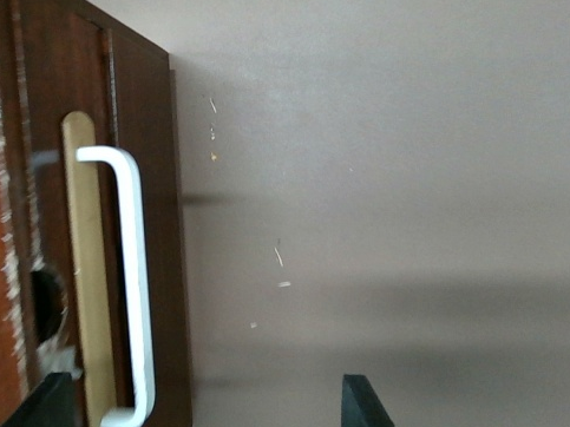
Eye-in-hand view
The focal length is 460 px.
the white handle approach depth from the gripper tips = 8.7 cm.
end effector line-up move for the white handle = Left: 5.5 cm, down: 6.3 cm.
